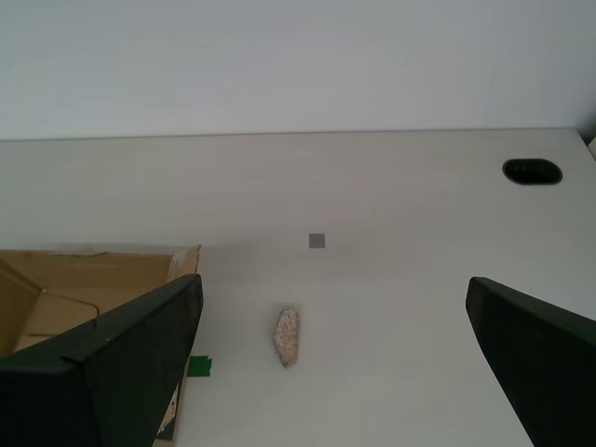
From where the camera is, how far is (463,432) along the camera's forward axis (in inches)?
16.52

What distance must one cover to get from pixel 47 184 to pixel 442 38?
0.693 metres

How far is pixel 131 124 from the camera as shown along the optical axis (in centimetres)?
64.6

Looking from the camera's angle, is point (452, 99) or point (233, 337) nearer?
point (233, 337)

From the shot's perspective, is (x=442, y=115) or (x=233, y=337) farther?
(x=442, y=115)

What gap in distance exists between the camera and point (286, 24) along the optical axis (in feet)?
1.659

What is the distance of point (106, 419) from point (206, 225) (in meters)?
0.528

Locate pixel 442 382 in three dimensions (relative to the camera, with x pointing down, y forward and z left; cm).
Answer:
(19.2, 44.9, -17.0)

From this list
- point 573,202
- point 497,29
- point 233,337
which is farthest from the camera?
point 573,202

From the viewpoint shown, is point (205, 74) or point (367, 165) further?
point (367, 165)

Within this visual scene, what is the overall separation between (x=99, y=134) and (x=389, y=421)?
2.198ft

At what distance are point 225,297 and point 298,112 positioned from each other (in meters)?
0.341

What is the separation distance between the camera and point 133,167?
2.121ft

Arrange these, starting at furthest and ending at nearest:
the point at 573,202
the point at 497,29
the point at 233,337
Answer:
the point at 573,202
the point at 497,29
the point at 233,337

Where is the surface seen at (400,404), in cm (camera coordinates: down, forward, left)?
(21.4, 43.7, -11.5)

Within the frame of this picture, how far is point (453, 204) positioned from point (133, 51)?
546mm

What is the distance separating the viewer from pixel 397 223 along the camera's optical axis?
0.574 metres

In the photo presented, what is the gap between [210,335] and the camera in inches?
19.05

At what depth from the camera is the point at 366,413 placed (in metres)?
0.432

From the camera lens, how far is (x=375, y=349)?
471mm

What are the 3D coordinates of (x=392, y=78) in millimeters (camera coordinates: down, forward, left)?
(-241, 587, -141)

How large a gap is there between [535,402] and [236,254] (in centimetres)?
49.3

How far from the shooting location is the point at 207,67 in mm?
558
